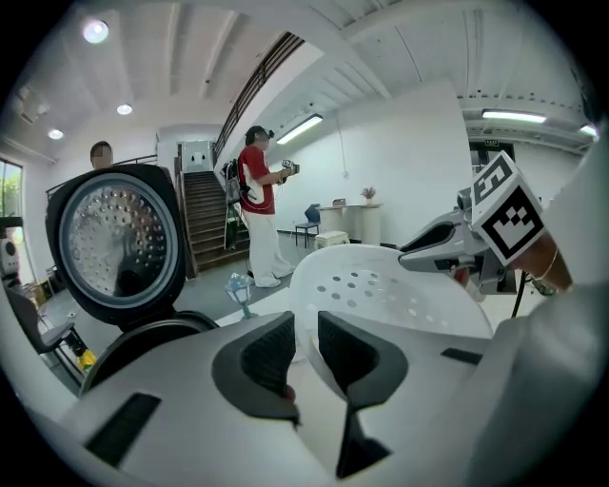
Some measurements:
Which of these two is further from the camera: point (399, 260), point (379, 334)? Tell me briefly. Point (399, 260).
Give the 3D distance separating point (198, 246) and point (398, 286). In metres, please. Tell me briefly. 2.948 meters
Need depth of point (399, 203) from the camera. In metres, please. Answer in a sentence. It's roughly 1.900 meters from the lens.
